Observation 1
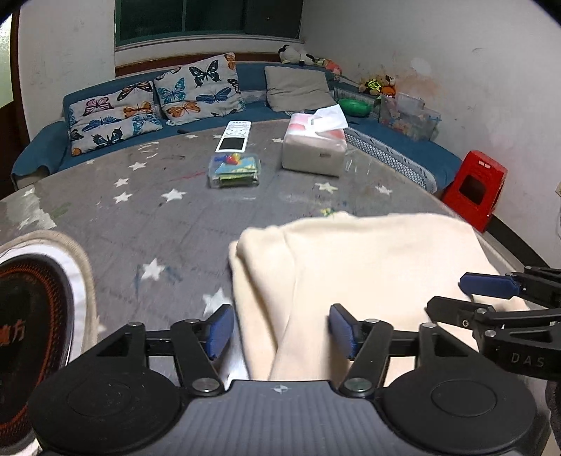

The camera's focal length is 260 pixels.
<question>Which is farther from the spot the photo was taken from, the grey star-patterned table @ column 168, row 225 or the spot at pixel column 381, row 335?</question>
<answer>The grey star-patterned table @ column 168, row 225.</answer>
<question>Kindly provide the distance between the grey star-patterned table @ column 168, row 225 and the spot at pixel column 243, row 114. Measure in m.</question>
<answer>1.685m.</answer>
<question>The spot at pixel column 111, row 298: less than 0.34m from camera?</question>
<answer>Yes.</answer>
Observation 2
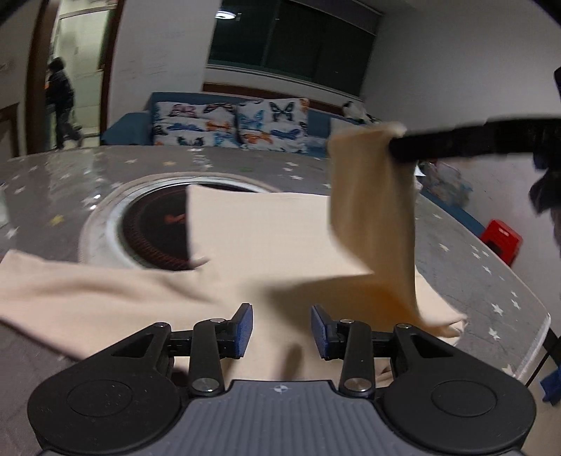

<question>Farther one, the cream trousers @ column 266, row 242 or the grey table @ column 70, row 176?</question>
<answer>The grey table.</answer>
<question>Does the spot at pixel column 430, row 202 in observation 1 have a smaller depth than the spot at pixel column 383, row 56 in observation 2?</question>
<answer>Yes.</answer>
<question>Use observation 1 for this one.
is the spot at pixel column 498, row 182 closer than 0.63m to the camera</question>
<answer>No.</answer>
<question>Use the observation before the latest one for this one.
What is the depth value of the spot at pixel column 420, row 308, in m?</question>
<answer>0.172m.</answer>
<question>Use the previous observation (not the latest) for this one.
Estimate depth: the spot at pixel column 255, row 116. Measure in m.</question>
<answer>1.653m.</answer>
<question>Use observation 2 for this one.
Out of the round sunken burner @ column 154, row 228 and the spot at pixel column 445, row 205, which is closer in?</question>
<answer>The round sunken burner @ column 154, row 228.</answer>
